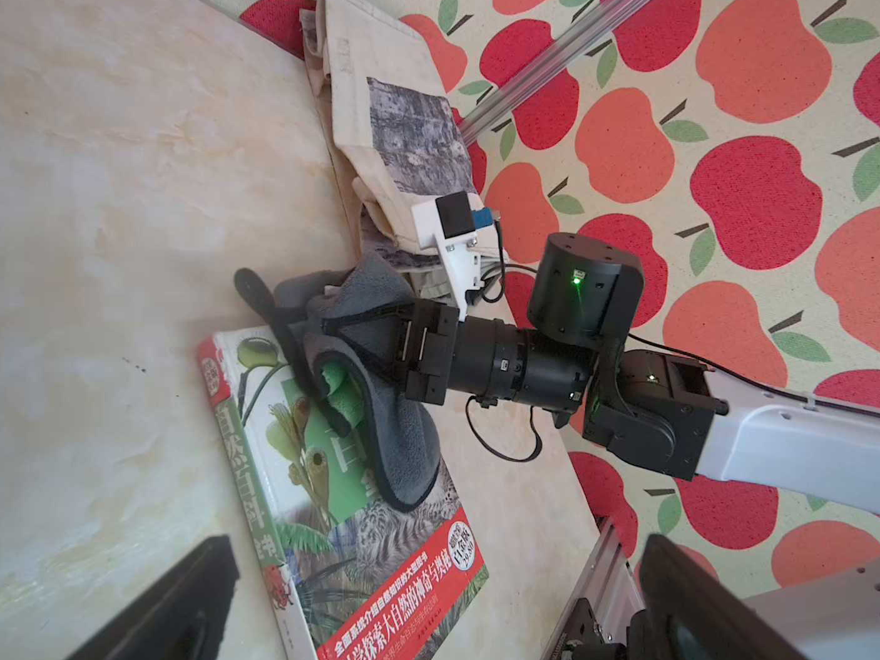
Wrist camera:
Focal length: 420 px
The grey cloth at (397,441) lies roughly twenty-two centimetres from the fingertips.
